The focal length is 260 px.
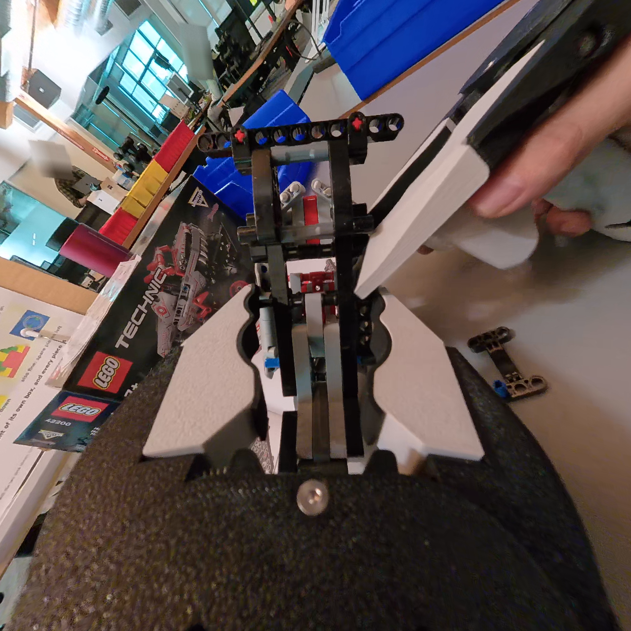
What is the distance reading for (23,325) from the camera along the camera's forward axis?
306 mm

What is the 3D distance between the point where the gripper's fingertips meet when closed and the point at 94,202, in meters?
2.425

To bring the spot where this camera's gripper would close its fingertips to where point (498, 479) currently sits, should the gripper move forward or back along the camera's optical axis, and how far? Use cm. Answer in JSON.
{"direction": "back", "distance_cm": 9.6}

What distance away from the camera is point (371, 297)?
0.129m

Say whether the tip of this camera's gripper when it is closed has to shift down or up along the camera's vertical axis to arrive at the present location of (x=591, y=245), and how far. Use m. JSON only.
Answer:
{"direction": "up", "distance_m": 0.026}

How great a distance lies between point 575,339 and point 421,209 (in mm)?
119

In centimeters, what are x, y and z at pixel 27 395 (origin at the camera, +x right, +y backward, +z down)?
(-31.6, -29.1, 8.7)

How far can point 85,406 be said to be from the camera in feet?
0.757

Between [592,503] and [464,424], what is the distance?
10.6cm

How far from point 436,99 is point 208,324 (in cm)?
39.4

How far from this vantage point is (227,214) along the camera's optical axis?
1.161 feet

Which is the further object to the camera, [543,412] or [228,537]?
[543,412]

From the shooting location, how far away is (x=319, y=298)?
127mm

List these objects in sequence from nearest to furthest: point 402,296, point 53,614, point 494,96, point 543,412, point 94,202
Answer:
point 53,614, point 494,96, point 543,412, point 402,296, point 94,202

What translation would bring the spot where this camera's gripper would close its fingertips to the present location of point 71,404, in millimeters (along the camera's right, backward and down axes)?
(-208, -73, 90)

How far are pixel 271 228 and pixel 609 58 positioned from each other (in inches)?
4.77

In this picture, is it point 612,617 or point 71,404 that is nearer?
point 612,617

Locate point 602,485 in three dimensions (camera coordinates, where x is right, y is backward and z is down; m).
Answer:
(0.123, -0.113, 0.073)

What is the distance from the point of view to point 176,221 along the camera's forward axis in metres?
0.300

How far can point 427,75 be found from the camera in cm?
36.2

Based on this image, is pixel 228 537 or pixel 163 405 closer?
pixel 228 537

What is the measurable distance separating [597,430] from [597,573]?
0.113 meters

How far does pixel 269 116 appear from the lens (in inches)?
18.03

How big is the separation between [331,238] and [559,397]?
140 millimetres

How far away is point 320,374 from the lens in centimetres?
14.4

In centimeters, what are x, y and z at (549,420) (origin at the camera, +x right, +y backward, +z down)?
(11.8, -13.3, 5.2)

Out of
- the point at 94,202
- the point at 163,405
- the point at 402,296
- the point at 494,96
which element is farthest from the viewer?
the point at 94,202
